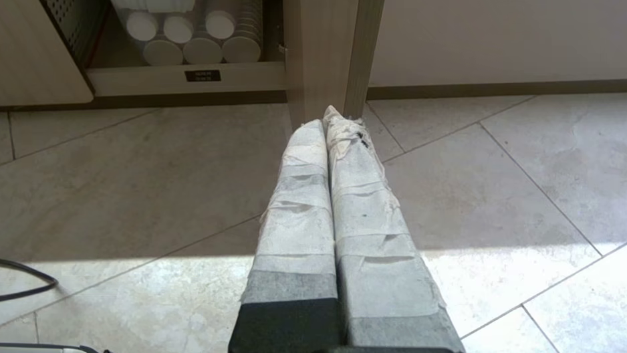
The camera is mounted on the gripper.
The distance between the lens and the surface at x=21, y=247 is 0.756 metres.
The z-distance from the camera to the surface at x=428, y=136 is 0.922 metres.
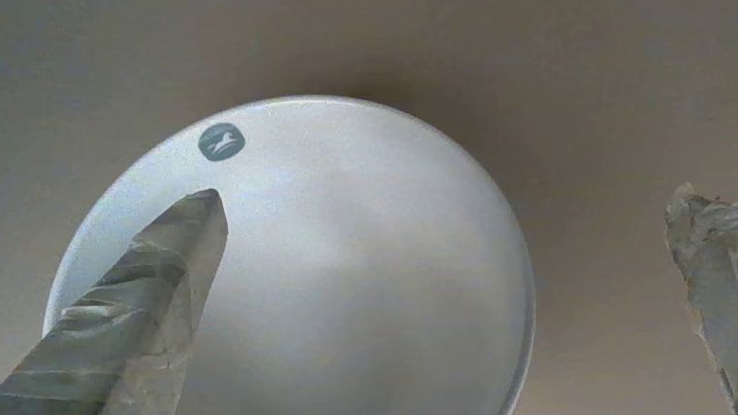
The distance between the lens and the surface at x=461, y=58 is 0.268 metres.
The z-distance from the camera to the surface at x=316, y=158 is 0.205 metres.
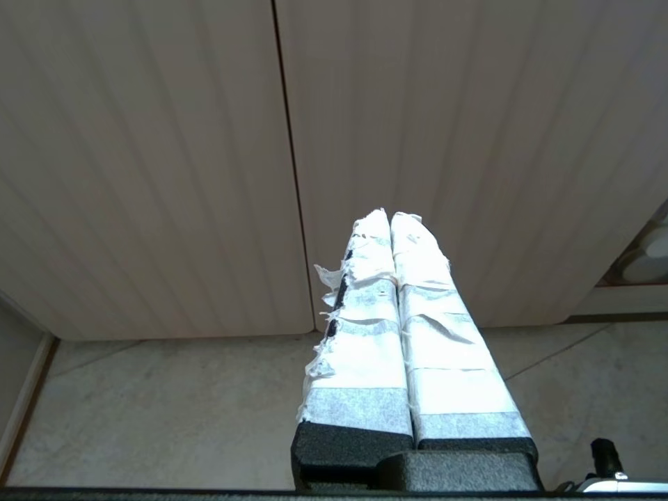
The distance between the lens and the surface at x=637, y=407 is 0.724 metres.
The z-distance from the camera to the surface at x=152, y=300 is 0.663 metres.
